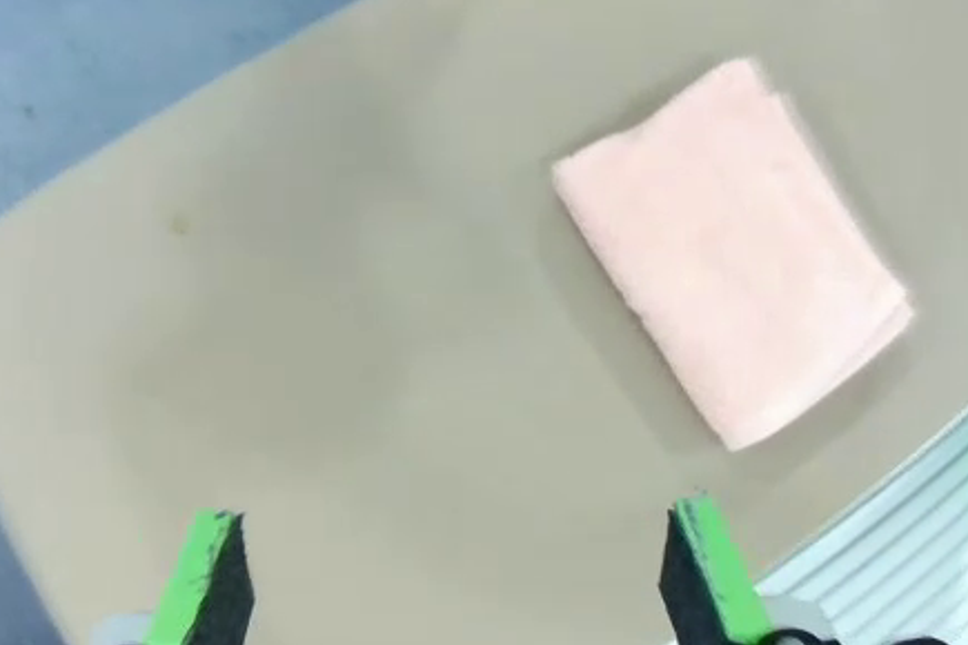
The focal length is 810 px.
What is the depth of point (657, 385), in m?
0.633
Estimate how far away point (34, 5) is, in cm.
163.2
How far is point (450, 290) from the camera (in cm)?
64.2
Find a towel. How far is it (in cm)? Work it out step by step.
Location: (733, 243)
Opposite edges: (652, 115), (826, 395)
Size in the image = sqrt((826 - 652)^2 + (395 - 115)^2) = 330 px
Physical size ≈ 25.2 cm
Depth = focal length * physical size / size in the image = 810 * 25.2 / 330 = 61.9 cm
